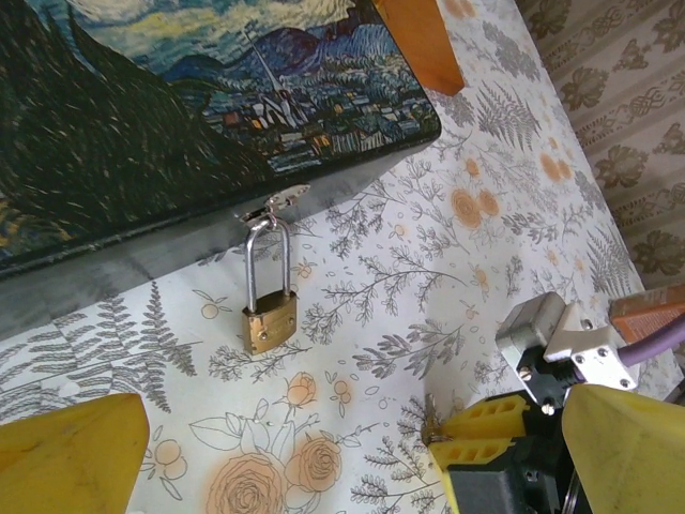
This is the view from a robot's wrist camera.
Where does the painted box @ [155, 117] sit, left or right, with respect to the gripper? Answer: Left
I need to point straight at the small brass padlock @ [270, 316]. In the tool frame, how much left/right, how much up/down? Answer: 0.040 metres left / 0.044 metres down
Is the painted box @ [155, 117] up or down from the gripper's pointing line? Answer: Up
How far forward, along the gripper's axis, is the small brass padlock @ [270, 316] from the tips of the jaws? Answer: 0.104 metres
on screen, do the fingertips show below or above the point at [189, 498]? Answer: Above
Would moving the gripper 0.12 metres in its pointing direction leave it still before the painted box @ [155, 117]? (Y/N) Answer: N
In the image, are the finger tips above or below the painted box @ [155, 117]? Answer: Below
